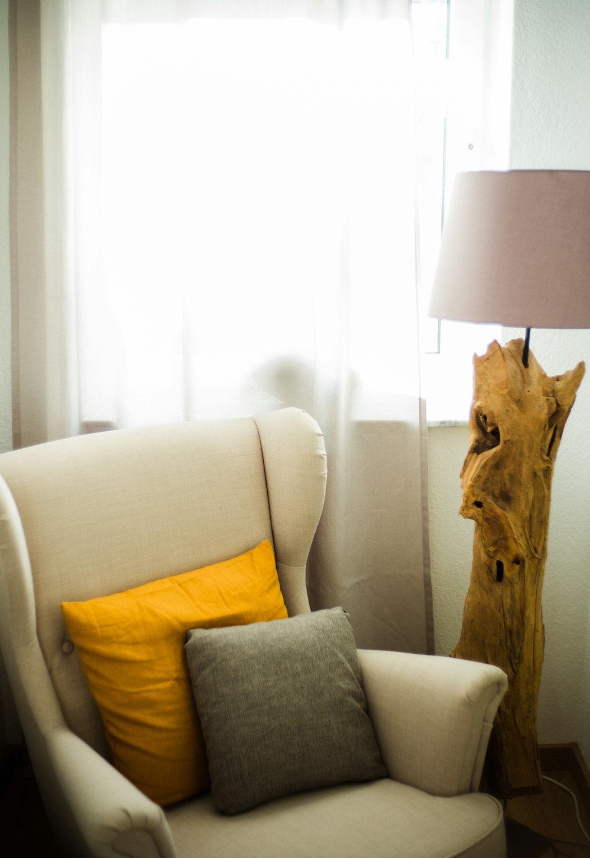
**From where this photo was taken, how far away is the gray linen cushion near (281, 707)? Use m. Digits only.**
2.02

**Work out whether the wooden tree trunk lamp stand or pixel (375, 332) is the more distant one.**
pixel (375, 332)

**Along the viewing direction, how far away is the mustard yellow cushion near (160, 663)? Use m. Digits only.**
2.03

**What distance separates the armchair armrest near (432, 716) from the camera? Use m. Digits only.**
2.04

